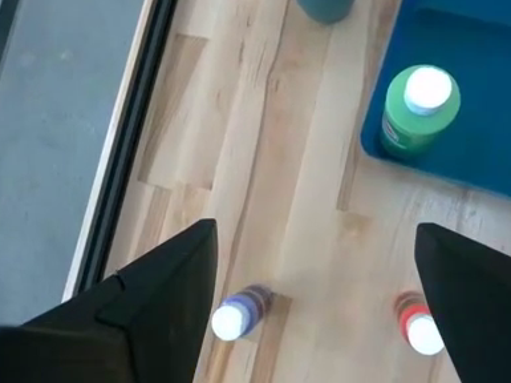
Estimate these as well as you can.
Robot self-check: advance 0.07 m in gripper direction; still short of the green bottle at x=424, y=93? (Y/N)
Y
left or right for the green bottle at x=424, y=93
It's right for the green bottle at x=424, y=93.
